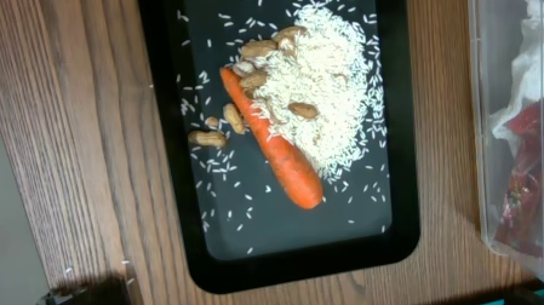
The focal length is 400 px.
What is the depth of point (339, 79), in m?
0.318
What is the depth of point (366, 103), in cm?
33.0
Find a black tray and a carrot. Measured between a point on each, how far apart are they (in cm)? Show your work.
Black tray: at (295, 243), depth: about 34.5 cm
Carrot: at (297, 177), depth: about 31.1 cm
Difference in the image plane: about 6.0 cm
Depth difference = 34.5 - 31.1 = 3.4 cm
Distance = sqrt(difference in the image plane^2 + depth difference^2) = sqrt(6.0^2 + 3.4^2) = 6.9 cm
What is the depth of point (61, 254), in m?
0.314
